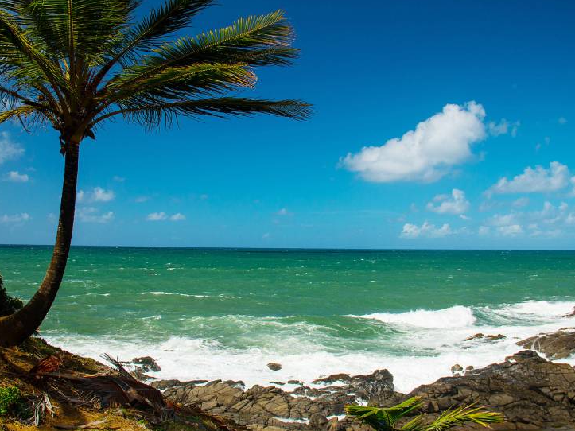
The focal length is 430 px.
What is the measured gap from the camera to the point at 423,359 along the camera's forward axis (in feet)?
52.2

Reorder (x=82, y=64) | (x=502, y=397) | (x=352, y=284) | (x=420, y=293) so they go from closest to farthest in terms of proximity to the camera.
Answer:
(x=82, y=64) < (x=502, y=397) < (x=420, y=293) < (x=352, y=284)

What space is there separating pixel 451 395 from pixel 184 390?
7.54 meters

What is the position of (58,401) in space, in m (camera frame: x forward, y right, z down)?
(4.72, -2.56, 2.08)

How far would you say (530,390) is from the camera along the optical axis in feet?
39.1

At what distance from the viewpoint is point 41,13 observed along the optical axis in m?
4.72

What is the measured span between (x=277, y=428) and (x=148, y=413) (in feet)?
15.8

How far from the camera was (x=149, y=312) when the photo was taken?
25142mm

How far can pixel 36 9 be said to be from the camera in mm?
4736

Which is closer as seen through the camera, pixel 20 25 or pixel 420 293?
pixel 20 25

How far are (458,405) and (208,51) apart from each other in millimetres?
10943

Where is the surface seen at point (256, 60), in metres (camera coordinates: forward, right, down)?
(6.20, -0.45, -2.23)

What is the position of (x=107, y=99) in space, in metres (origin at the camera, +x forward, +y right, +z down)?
(5.68, -2.38, -1.53)

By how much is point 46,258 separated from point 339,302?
68.2m

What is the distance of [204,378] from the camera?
44.6ft

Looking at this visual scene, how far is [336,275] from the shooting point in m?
56.9

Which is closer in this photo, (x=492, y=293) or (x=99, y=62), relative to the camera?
(x=99, y=62)

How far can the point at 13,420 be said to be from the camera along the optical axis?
4.17 meters

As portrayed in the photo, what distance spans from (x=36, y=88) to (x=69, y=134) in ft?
2.54

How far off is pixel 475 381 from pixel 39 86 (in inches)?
518

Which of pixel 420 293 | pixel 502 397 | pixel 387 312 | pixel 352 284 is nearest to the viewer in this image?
pixel 502 397

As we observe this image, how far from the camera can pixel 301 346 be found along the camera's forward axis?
1768cm

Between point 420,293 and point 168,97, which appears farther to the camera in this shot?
point 420,293
